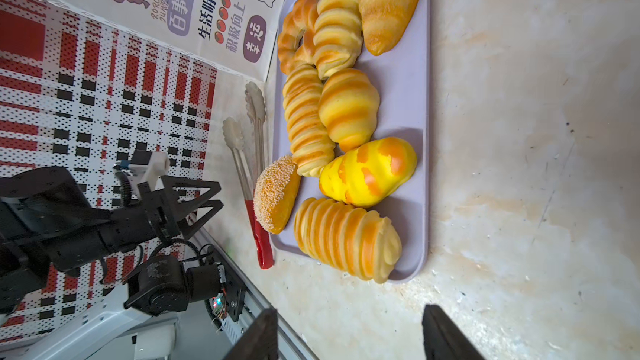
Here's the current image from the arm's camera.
Say how far the tool tip is from the short ridged loaf seen at (343,234). Give it in inches. No need to be exact. Answer: My estimate: 5 in.
